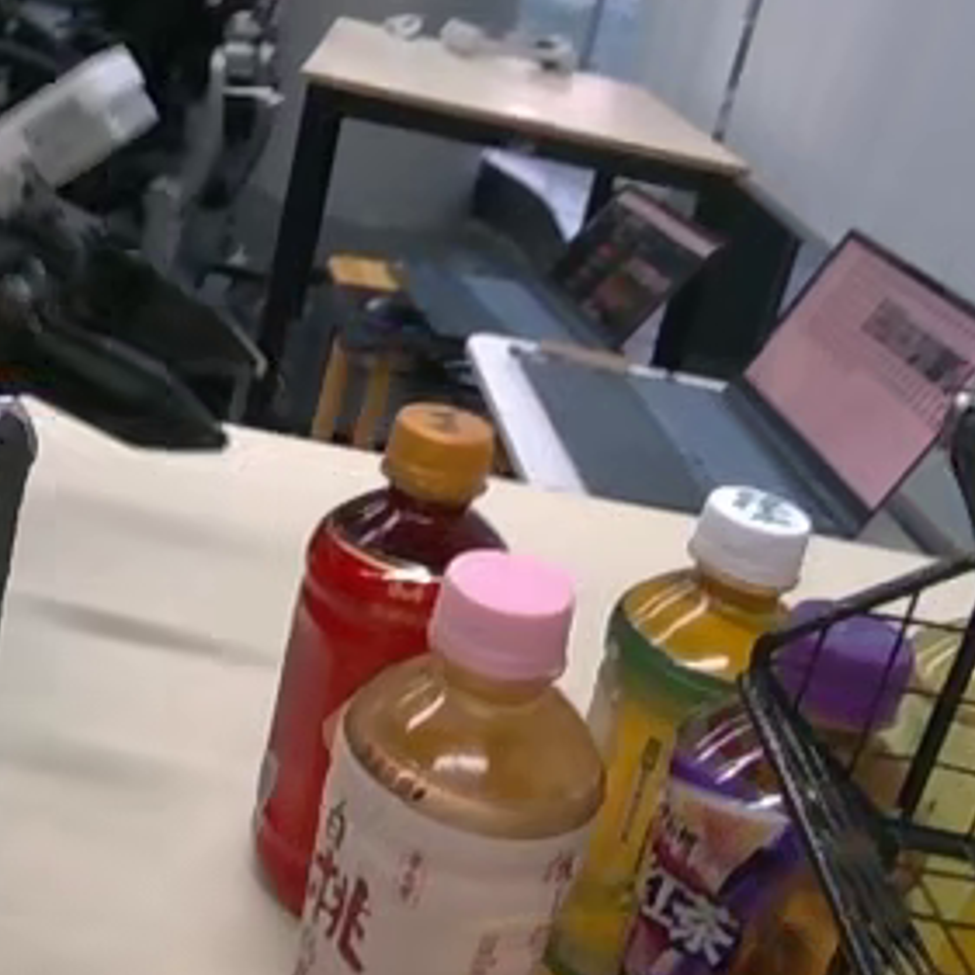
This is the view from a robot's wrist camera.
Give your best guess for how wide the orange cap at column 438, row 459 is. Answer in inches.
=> 1.2 inches
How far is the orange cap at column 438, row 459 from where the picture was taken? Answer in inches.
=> 15.4 inches
